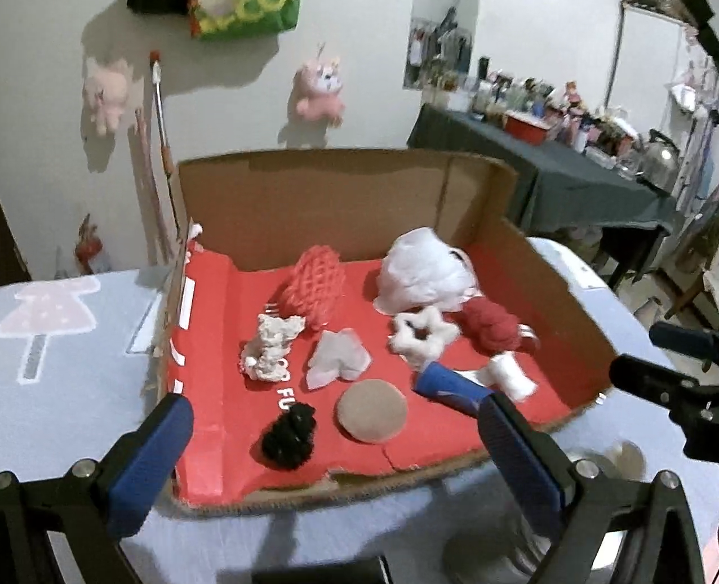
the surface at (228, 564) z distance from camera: 15.8 cm
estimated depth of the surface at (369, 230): 38.3 cm
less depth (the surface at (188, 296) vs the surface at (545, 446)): the surface at (545, 446)
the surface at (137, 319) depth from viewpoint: 29.8 cm
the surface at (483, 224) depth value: 41.7 cm
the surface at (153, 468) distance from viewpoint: 7.2 cm
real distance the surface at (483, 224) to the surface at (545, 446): 38.2 cm
